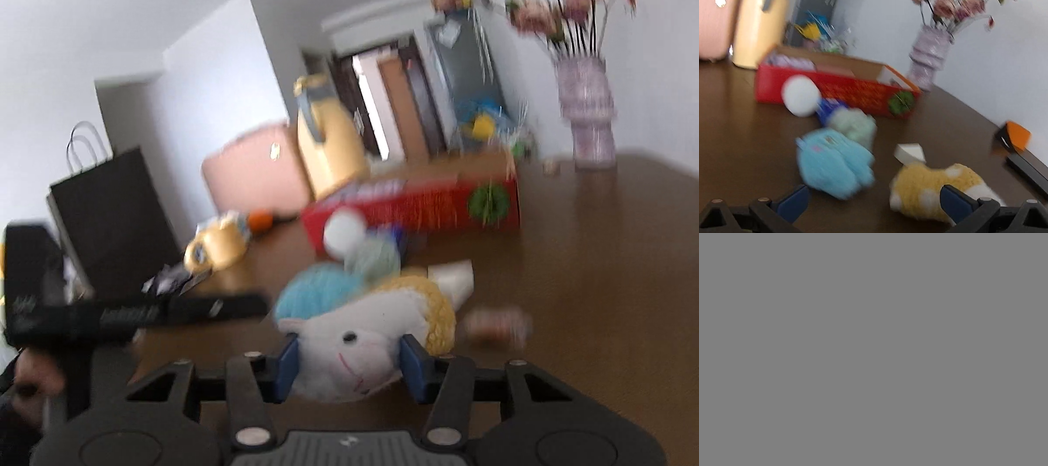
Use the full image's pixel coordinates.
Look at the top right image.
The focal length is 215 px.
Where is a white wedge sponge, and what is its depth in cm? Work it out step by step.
Position in the image: (909, 153)
Edges: (893, 154), (923, 153)
Span in pixels = √((923 − 893)² + (154 − 153)²) = 30 px
Physical span ≈ 4.6 cm
Depth = focal length × physical span / span in pixels = 215 × 4.6 / 30 = 33.0 cm
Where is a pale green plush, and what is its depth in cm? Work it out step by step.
Position in the image: (854, 125)
Edges: (834, 112), (874, 136)
Span in pixels = √((874 − 834)² + (136 − 112)²) = 47 px
Physical span ≈ 6.6 cm
Depth = focal length × physical span / span in pixels = 215 × 6.6 / 47 = 30.2 cm
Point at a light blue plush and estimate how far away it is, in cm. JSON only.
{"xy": [836, 163], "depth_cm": 21.6}
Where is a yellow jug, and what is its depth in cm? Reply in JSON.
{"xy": [762, 22], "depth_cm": 43.2}
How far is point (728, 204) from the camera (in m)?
0.16
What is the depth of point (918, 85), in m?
0.79
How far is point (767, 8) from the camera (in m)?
0.41
